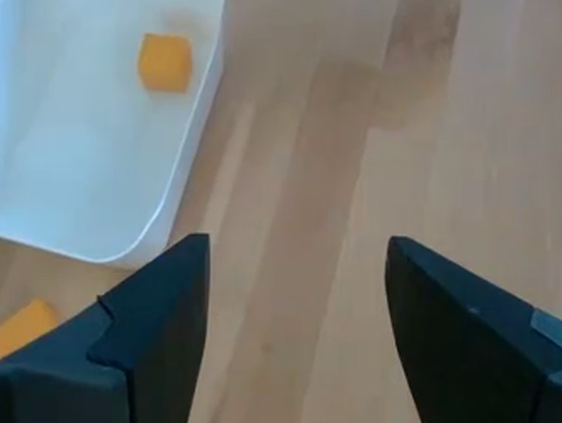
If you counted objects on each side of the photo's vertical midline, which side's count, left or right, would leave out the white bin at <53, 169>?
Right.

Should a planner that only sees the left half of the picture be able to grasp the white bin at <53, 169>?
Yes.

